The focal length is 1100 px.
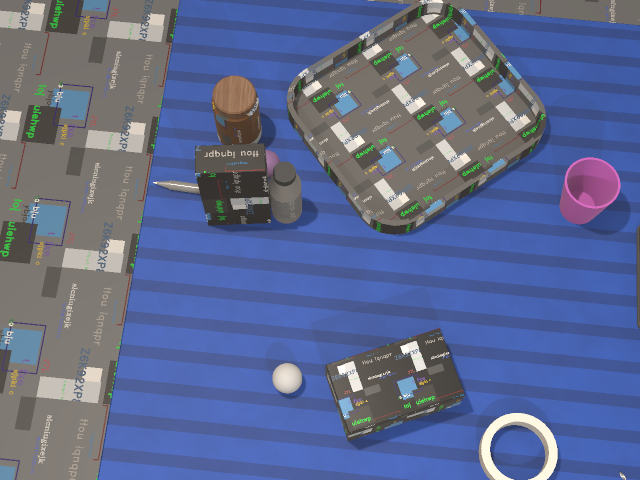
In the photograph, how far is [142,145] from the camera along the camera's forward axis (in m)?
2.447

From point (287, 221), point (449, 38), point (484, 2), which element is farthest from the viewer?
point (484, 2)

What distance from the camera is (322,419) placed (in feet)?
4.790

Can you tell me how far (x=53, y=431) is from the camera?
2225 mm

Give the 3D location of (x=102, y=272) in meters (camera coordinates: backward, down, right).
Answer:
(-2.343, 0.069, -0.462)

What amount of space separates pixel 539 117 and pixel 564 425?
44.1 cm

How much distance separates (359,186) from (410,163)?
82 millimetres

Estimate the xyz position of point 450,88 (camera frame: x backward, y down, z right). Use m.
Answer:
(-1.628, -0.224, 0.193)

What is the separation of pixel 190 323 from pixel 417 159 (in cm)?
40.1

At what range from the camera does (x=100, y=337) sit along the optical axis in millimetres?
2294

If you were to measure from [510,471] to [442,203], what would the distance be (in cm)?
37.3

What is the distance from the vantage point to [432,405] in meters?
1.407

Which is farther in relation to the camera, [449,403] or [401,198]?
[401,198]

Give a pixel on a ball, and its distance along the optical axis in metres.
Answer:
(287, 378), 1.439 metres

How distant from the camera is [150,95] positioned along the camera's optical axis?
249.0 centimetres

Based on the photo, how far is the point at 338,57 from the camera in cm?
161.8

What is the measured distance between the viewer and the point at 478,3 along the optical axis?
2.577 metres
